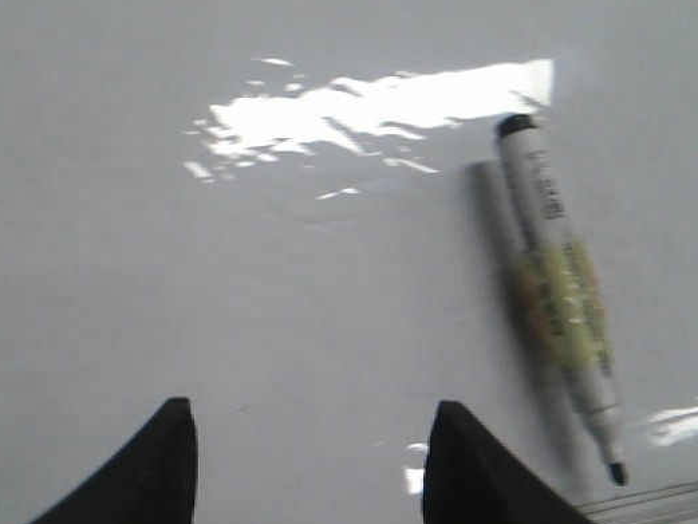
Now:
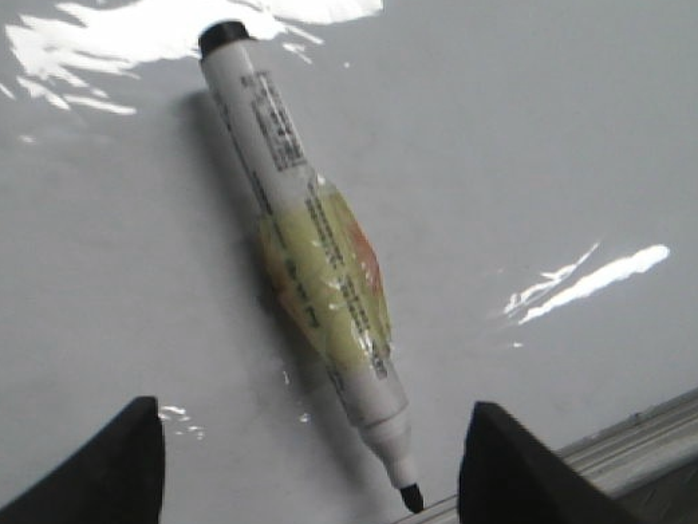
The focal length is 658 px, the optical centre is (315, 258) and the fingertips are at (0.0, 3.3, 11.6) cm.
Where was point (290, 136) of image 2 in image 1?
[556, 196]
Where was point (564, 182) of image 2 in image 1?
out of view
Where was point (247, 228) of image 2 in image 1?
[505, 261]
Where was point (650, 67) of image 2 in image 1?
out of view
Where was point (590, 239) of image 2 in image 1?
out of view
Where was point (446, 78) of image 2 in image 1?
[664, 155]
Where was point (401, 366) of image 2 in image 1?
[619, 372]
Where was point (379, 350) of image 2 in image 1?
[606, 357]
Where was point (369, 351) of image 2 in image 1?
[597, 357]
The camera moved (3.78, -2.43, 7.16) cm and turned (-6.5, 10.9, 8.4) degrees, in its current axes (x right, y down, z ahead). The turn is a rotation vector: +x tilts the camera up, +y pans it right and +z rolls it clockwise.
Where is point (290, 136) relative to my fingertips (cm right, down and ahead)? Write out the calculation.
Same point in image 1: (556, 196)
Lens distortion: small
Without the rotation = (556, 196) rotated by (6.5, -10.9, -8.4) degrees = (409, 100)
Parallax in x = 409 - 290 = 119 px
Pixels from centre = 409 - 315 = 94 px
Depth = (focal length * move right - pixels from centre * move ahead) / parallax = (658 * 3.78 - 94 * 7.16) / 119 = (2487.24 - 673.04) / 119 = 1814.2 / 119 = 15.2 cm
Right of the camera = (x - centre x) * depth / focal length = (290 - 315) * 15.2 / 658 = -0.6 cm
Down from the camera = (y - centre y) * depth / focal length = (136 - 258) * 15.2 / 658 = -2.8 cm
Offset = (right, down, depth) - fingertips = (-0.6, -2.8, 15.2) - (0.0, 3.3, 11.6) = (-0.6, -6.1, 3.6) cm
Between the fingers? no
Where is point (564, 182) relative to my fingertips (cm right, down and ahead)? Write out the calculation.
Same point in image 1: out of view, so can't triangulate
Depth by eye ≈ 20.5 cm
Right of the camera = (x - centre x) * depth / focal length = (564 - 315) * 20.5 / 658 = 7.8 cm
Down from the camera = (y - centre y) * depth / focal length = (182 - 258) * 20.5 / 658 = -2.4 cm
Offset = (right, down, depth) - fingertips = (7.8, -2.4, 20.5) - (0.0, 3.3, 11.6) = (7.8, -5.7, 8.9) cm
Between the fingers? no
